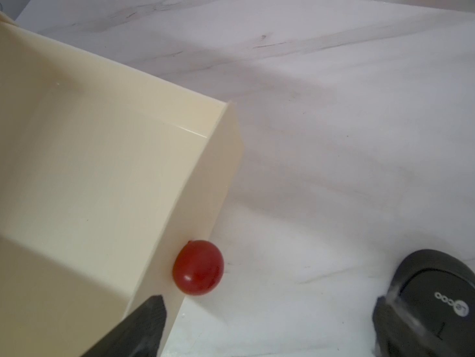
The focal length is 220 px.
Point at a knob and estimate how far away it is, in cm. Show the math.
Position in the image: (197, 268)
Opposite edges: (178, 254), (219, 282)
Size in the image = sqrt((219 - 178)^2 + (282 - 254)^2) = 50 px
Actual size: about 3.1 cm
Distance = focal length * actual size / size in the image = 220 * 3.1 / 50 = 13.6 cm
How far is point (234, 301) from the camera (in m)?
0.207
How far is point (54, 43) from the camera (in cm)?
17.6
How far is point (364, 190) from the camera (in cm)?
21.1
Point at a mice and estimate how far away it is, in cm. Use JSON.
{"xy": [441, 286], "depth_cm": 15.5}
